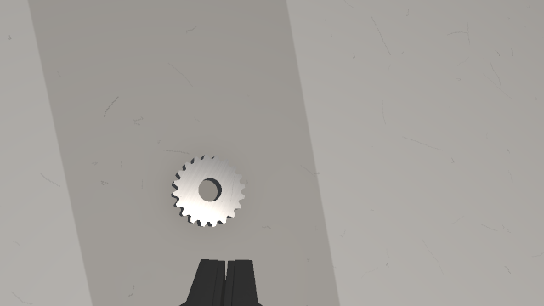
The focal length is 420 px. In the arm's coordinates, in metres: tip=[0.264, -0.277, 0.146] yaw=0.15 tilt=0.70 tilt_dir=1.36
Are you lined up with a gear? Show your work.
Gear: at (223, 185)
Spot straight below the gripper: (203, 268)
Error right in the image ≈ 0.006 m
Error up in the image ≈ 0.038 m
Image right, in the arm's axes = (cos(yaw), sin(yaw)) = (cos(0.15), sin(0.15)) = (0.989, 0.149)
Image up, in the arm's axes = (-sin(yaw), cos(yaw)) = (-0.149, 0.989)
Move = error right · image right + error up · image up = 0.006 · (0.989, 0.149) + 0.038 · (-0.149, 0.989) = (0.000, 0.038) m
Goal = tip + move = (0.264, -0.277) + (0.000, 0.038) = (0.264, -0.239) m
Length of the move = √(0.000² + 0.038²) = 0.038 m
Lined up (within 0.02 m)? 0.038 ≥ 0.02, so no
